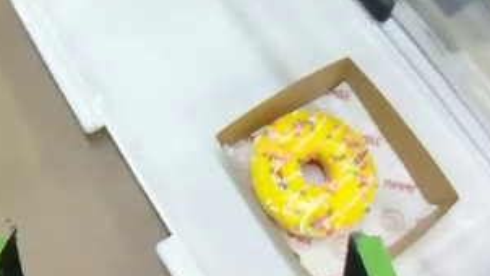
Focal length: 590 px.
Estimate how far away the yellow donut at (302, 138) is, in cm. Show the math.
Physical span ~ 9.1 cm
Edges: (289, 113), (336, 229)
Apparent span = sqrt((336 - 289)**2 + (229 - 113)**2) = 125 px
Depth = focal length * physical span / apparent span = 590 * 9.1 / 125 = 43.0 cm
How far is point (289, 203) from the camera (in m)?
0.39
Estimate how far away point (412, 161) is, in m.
0.42
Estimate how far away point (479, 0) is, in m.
0.30
